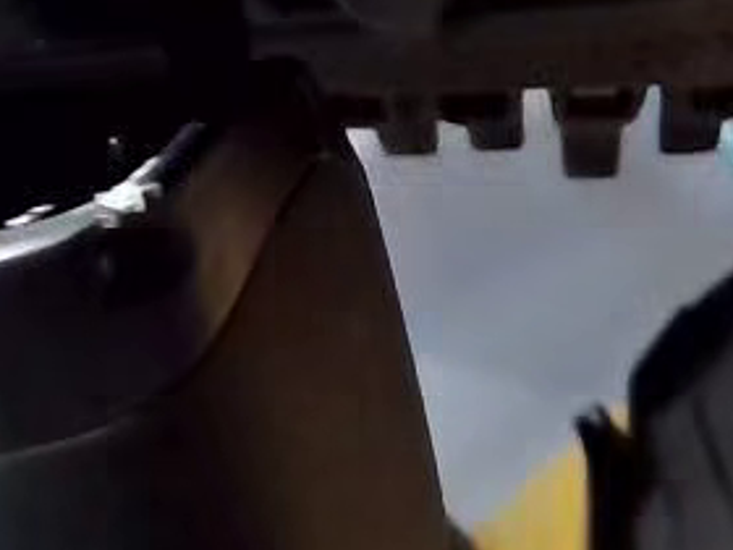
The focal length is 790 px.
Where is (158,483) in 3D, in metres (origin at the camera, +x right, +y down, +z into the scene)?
(-0.014, 0.014, 0.057)

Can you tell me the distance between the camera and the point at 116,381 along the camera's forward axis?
5.3 cm

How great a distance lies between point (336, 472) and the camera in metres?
0.07

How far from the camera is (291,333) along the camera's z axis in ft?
0.21

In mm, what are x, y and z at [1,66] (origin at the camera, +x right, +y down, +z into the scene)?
(-28, -16, 63)

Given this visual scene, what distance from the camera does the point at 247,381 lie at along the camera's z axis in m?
0.06

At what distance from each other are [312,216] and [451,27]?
0.81 inches

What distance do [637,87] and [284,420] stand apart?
5.0 cm

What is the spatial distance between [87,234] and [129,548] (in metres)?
0.02

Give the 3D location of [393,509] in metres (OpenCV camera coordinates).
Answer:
(0.003, 0.023, 0.080)

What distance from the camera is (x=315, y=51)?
2.91 inches

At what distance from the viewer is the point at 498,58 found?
0.07 m

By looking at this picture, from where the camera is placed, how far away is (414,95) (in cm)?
8.4

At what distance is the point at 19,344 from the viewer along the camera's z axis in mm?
50

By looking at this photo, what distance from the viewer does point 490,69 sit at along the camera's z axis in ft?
0.24

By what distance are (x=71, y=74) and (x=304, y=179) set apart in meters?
0.02

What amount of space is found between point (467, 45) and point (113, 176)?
1.28 inches
